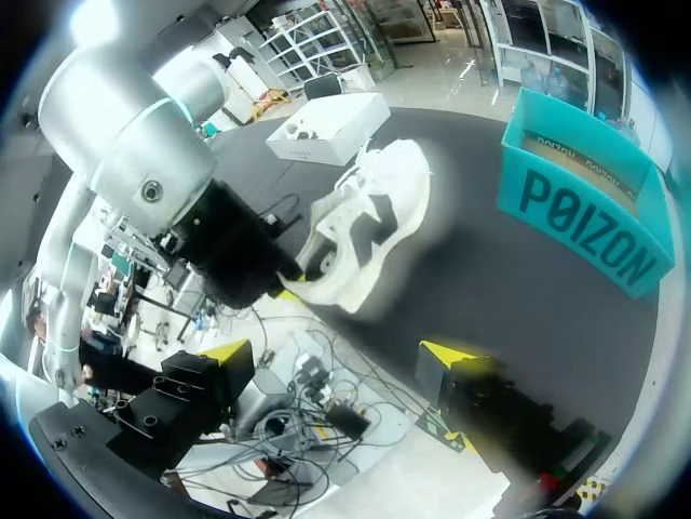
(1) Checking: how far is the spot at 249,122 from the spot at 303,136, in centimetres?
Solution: about 472.8 cm
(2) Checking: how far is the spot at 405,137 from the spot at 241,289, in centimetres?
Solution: about 61.2 cm
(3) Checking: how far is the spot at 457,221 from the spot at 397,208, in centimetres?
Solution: about 18.6 cm
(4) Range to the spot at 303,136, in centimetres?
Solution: about 69.2 cm
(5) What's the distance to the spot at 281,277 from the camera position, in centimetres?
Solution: about 26.7 cm
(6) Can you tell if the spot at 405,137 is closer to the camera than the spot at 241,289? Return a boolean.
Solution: false
